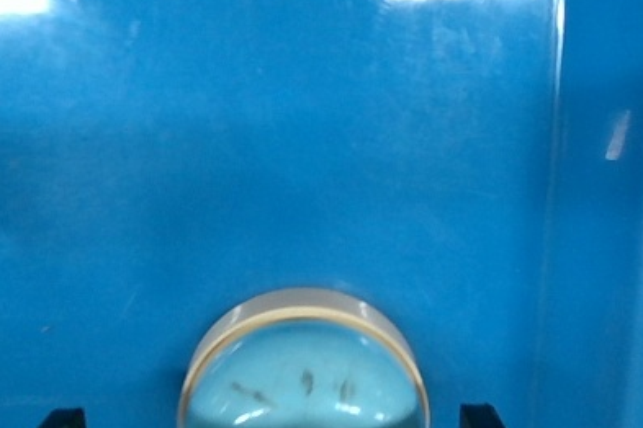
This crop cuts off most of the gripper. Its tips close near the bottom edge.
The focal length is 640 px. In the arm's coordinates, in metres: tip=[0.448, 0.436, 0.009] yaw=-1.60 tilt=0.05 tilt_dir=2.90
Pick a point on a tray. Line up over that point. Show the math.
Tray: pixel (115, 120)
Where the gripper would land: (273, 417)
Gap right in the picture ~ -0.038 m
Gap up in the picture ~ 0.077 m
Picture right, in the arm's axes = (cos(yaw), sin(yaw)) = (cos(-1.60), sin(-1.60)) = (-0.029, -1.000)
Picture up, in the arm's axes = (-sin(yaw), cos(yaw)) = (1.000, -0.029)
Move = gap right * picture right + gap up * picture up = -0.038 * (-0.029, -1.000) + 0.077 * (1.000, -0.029) = (0.078, 0.036) m
New position = tip + move = (0.448, 0.436) + (0.078, 0.036) = (0.526, 0.472) m
Length of the move = sqrt(0.078**2 + 0.036**2) = 0.086 m
Lined up already (within 0.02 m)? 0.086 >= 0.02, so no
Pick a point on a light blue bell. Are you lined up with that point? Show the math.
Light blue bell: pixel (301, 423)
Where the gripper would land: (273, 417)
Gap right in the picture ~ 0.009 m
Gap up in the picture ~ 0.012 m
Picture right, in the arm's axes = (cos(yaw), sin(yaw)) = (cos(-1.60), sin(-1.60)) = (-0.029, -1.000)
Picture up, in the arm's axes = (-sin(yaw), cos(yaw)) = (1.000, -0.029)
Move = gap right * picture right + gap up * picture up = 0.009 * (-0.029, -1.000) + 0.012 * (1.000, -0.029) = (0.012, -0.009) m
New position = tip + move = (0.448, 0.436) + (0.012, -0.009) = (0.460, 0.427) m
Length of the move = sqrt(0.012**2 + (-0.009)**2) = 0.015 m
Lined up (within 0.02 m)? 0.015 < 0.02, so yes
